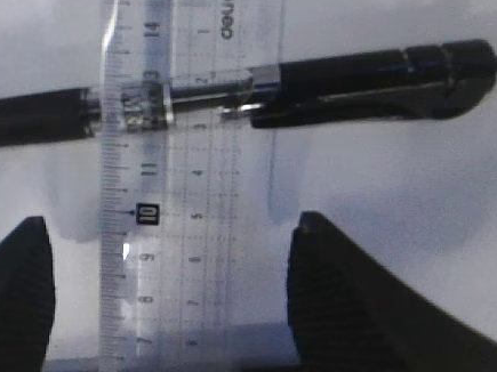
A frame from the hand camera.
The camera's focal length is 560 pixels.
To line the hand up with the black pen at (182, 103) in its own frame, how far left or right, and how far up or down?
right by 0.1 in, up by 1.0 in
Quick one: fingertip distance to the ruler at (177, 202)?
0.5 in
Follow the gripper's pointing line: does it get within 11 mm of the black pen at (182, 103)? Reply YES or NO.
NO
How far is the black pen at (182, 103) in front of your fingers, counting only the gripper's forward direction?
0.4 in
